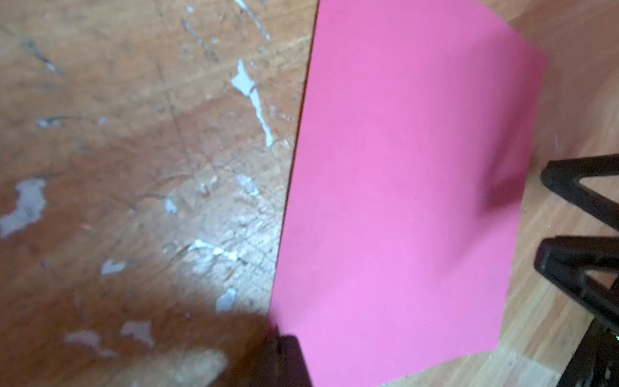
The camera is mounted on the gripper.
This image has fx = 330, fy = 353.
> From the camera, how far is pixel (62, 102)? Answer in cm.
roughly 5.8 cm
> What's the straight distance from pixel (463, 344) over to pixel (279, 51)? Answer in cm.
roughly 16.5 cm
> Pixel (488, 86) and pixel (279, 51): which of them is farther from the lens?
pixel (488, 86)
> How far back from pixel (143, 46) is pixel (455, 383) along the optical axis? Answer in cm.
roughly 11.5 cm
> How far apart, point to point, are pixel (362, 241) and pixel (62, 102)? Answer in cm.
roughly 9.5 cm
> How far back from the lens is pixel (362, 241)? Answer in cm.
roughly 11.8 cm
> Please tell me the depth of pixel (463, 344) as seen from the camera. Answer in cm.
roughly 17.9 cm
